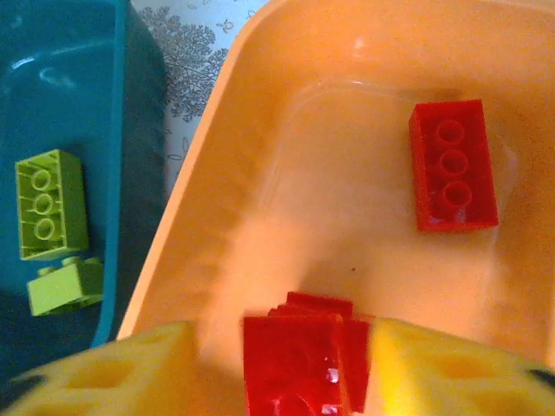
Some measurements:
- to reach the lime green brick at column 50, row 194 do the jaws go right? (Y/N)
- N
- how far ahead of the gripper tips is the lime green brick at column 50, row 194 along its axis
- Approx. 123 millimeters.
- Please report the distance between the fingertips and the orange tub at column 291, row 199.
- The fingertips are 112 millimeters from the orange tub.
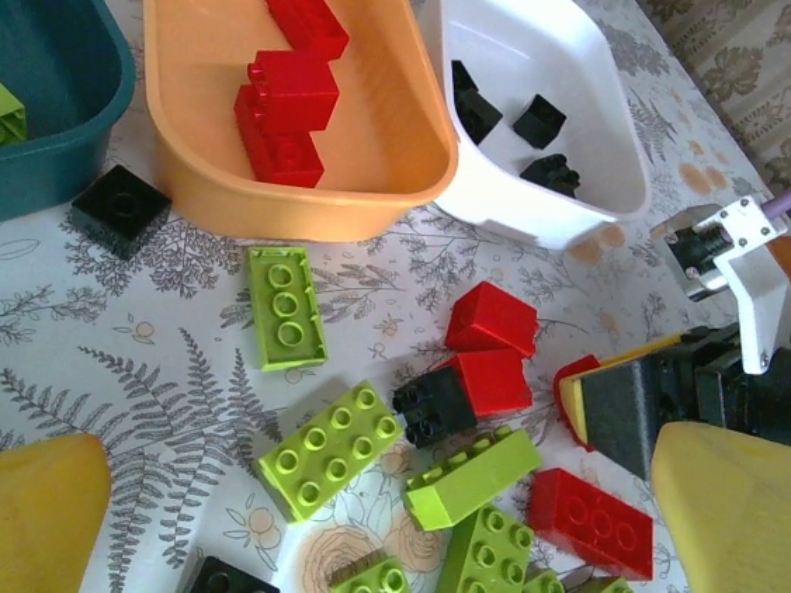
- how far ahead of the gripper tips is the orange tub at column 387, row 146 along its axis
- Approx. 284 millimeters.
